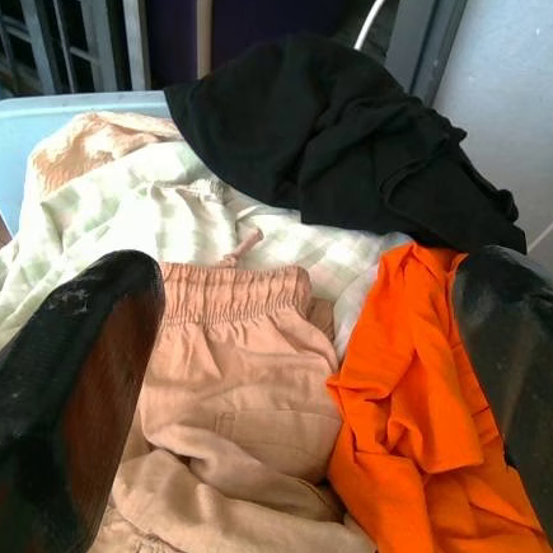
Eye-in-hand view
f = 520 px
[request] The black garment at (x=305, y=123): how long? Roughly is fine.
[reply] 24 centimetres
